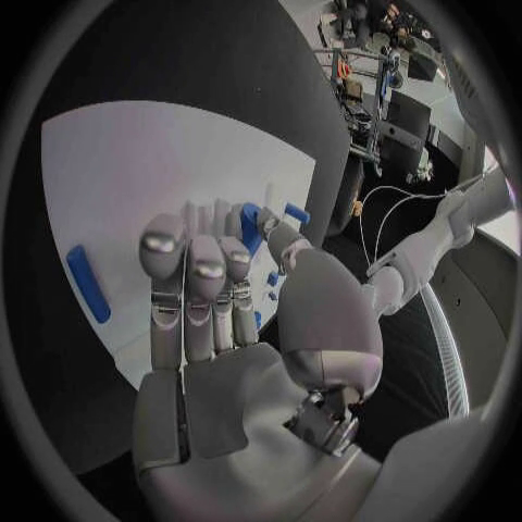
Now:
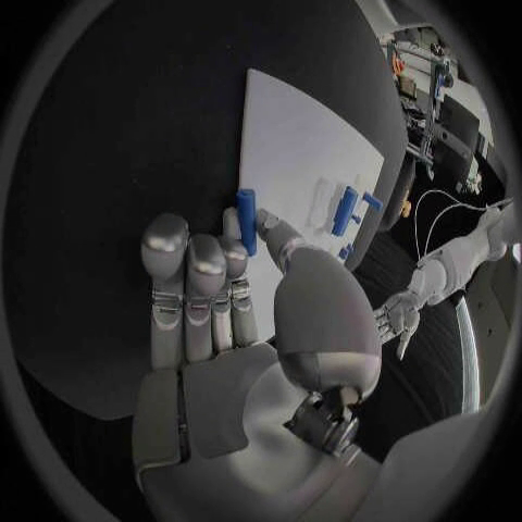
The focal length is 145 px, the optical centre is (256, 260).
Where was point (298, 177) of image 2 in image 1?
[141, 221]
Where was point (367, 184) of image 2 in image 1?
[291, 193]
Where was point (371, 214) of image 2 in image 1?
[311, 224]
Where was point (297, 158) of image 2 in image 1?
[130, 196]
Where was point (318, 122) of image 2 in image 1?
[158, 132]
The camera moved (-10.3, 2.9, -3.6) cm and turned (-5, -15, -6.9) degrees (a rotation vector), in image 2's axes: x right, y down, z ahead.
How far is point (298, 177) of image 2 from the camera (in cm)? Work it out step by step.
Match in image 1: (141, 221)
Lens distortion: too large to triangulate
Depth by eye ≈ 14.2 cm
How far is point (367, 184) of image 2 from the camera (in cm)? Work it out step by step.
Match in image 1: (291, 193)
Lens distortion: too large to triangulate
Depth by eye ≈ 24.3 cm
